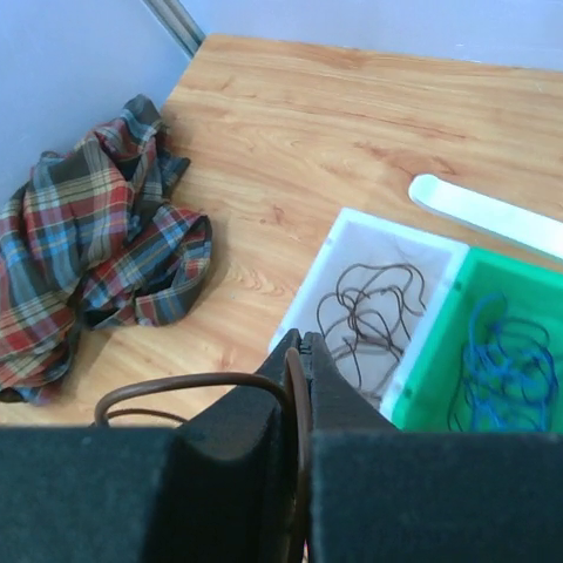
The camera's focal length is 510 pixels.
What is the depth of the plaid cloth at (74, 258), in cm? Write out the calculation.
Real size ~ 18.6 cm
Edges: (27, 182), (115, 325)
Size in pixels = sqrt((115 - 27)**2 + (325 - 182)**2) = 168 px
Depth = focal length * real size / size in pixels = 510 * 18.6 / 168 = 56.5 cm
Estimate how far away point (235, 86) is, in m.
0.69
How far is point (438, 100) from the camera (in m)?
0.55
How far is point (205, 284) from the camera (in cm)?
58.0
